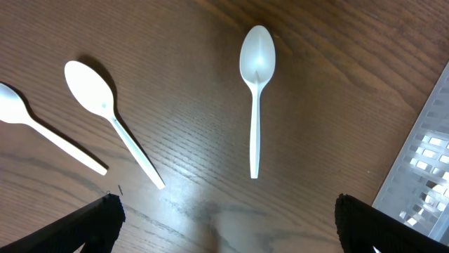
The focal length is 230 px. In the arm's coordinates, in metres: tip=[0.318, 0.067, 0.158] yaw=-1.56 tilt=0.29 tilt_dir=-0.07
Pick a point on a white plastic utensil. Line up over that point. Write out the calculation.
White plastic utensil: pixel (257, 53)
Where the gripper would land: (221, 131)
Offset right in the picture ≈ 0.037 m
Offset up in the picture ≈ 0.085 m
Picture right, in the arm's axes = (cos(yaw), sin(yaw)) = (cos(-1.56), sin(-1.56)) = (0.011, -1.000)
Picture up, in the arm's axes = (-sin(yaw), cos(yaw)) = (1.000, 0.011)
Move = offset right × picture right + offset up × picture up = 0.037 × (0.011, -1.000) + 0.085 × (1.000, 0.011) = (0.085, -0.036) m
Goal = tip + move = (0.318, 0.067) + (0.085, -0.036) = (0.403, 0.031) m
Distance to move = √(0.085² + (-0.036)²) = 0.092 m
Lined up to begin with (within 0.02 m)? 0.092 ≥ 0.02, so no
